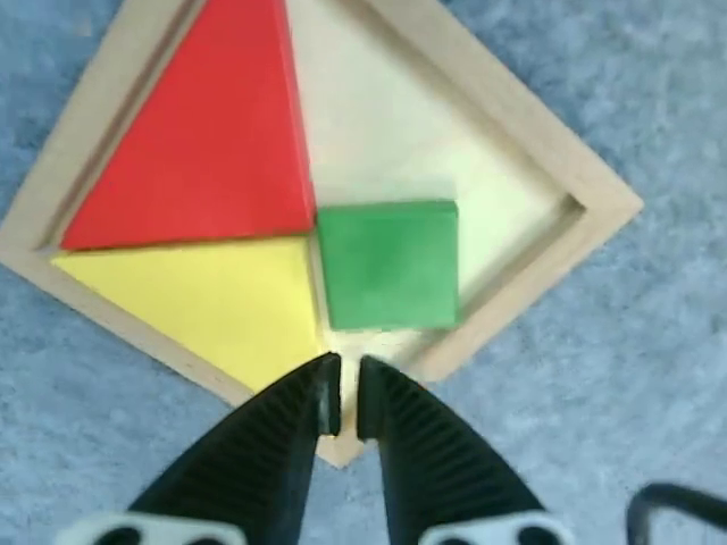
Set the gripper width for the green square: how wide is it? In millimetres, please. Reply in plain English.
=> Around 35 mm, I'd say.
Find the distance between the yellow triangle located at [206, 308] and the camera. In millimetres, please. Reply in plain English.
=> Roughly 141 mm from the viewpoint.
